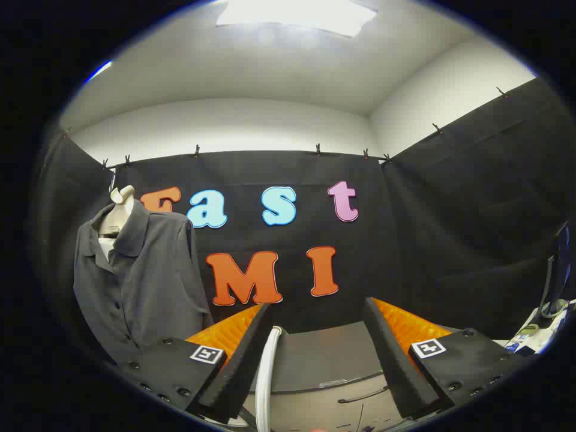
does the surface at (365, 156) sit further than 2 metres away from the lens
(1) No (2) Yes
1
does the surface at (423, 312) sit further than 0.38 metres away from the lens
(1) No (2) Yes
2
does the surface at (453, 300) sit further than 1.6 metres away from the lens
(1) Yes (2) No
2
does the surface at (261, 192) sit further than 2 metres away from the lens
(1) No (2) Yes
1
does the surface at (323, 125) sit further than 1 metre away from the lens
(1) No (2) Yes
2
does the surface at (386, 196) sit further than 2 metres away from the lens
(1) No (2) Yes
1
